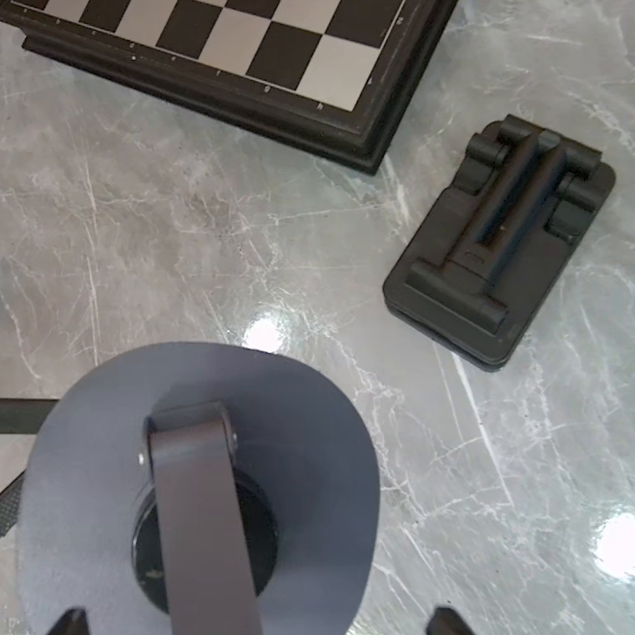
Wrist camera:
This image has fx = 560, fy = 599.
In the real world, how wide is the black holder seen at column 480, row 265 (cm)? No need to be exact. 7 centimeters
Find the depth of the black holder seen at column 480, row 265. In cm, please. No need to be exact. 27 centimeters
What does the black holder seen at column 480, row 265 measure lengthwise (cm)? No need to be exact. 11 centimeters
